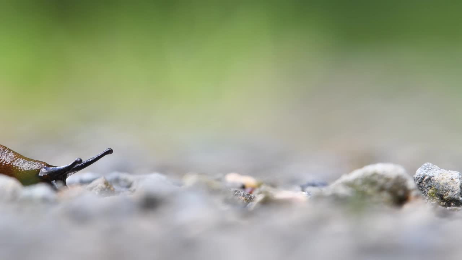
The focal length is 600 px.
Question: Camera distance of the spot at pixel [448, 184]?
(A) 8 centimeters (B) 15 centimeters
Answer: (B) 15 centimeters

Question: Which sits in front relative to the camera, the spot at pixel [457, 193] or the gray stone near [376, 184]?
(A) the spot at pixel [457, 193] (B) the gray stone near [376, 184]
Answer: (B) the gray stone near [376, 184]

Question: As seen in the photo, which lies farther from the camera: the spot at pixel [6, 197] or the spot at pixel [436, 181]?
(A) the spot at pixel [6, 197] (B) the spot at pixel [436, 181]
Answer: (B) the spot at pixel [436, 181]

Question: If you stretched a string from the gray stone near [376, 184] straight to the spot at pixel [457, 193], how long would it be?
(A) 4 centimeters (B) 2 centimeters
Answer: (A) 4 centimeters

